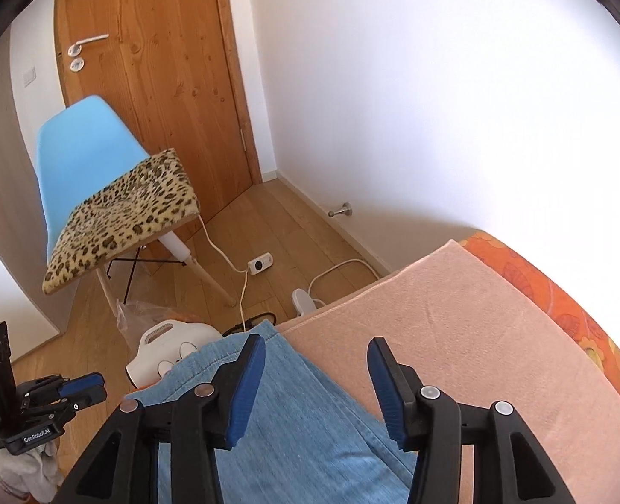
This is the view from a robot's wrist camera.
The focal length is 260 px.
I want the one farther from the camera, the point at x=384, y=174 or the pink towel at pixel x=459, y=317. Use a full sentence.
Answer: Of the point at x=384, y=174 and the pink towel at pixel x=459, y=317, the camera is farther from the point at x=384, y=174.
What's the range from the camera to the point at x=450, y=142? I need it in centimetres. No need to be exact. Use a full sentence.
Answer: In this image, the depth of the point at x=450, y=142 is roughly 40 centimeters.
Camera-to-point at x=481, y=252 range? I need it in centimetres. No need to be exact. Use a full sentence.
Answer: From where the picture was taken, the point at x=481, y=252 is about 35 centimeters away.
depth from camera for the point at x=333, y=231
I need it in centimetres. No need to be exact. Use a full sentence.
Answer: Along the camera's viewing axis, the point at x=333, y=231 is 100 centimeters out.
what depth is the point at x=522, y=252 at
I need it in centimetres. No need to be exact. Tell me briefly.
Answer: The camera depth at the point at x=522, y=252 is 34 centimeters.
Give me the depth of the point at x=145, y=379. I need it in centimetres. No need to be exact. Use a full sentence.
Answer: The distance between the camera and the point at x=145, y=379 comes out to 38 centimeters.
